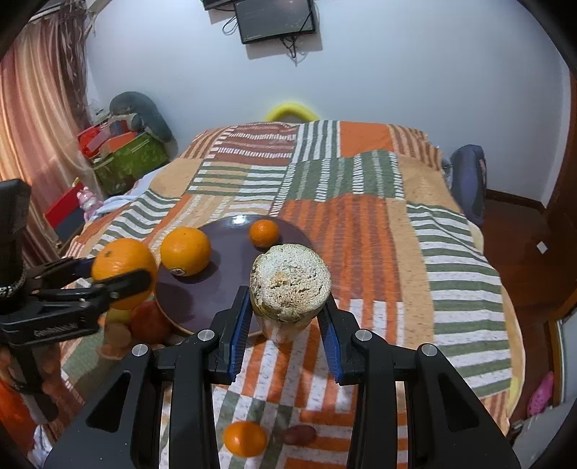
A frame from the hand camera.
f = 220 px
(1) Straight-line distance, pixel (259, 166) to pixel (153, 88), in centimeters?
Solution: About 143.2 cm
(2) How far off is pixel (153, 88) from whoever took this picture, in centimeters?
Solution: About 111.9 cm
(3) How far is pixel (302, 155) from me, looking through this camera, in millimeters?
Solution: About 453 mm
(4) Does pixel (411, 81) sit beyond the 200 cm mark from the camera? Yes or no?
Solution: No
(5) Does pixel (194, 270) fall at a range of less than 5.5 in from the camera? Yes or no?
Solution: No
